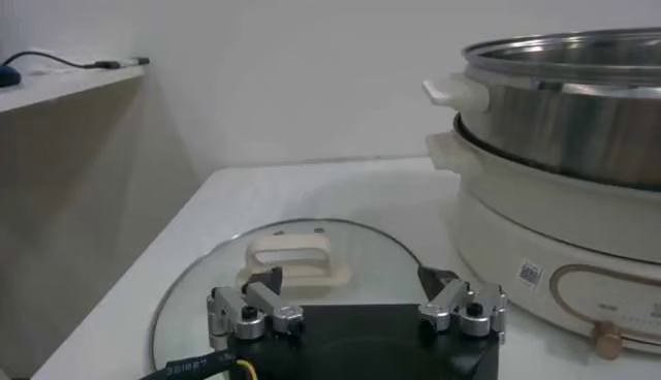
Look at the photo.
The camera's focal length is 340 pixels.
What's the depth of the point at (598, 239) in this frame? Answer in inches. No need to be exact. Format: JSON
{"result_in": 10}
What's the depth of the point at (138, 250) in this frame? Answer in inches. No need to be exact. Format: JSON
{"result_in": 33}
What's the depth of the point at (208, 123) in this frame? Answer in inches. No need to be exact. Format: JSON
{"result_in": 27}
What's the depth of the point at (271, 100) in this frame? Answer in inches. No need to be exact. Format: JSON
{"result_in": 25}
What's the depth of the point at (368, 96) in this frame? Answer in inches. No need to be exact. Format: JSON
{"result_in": 25}
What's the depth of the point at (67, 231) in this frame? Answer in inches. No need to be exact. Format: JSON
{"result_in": 32}
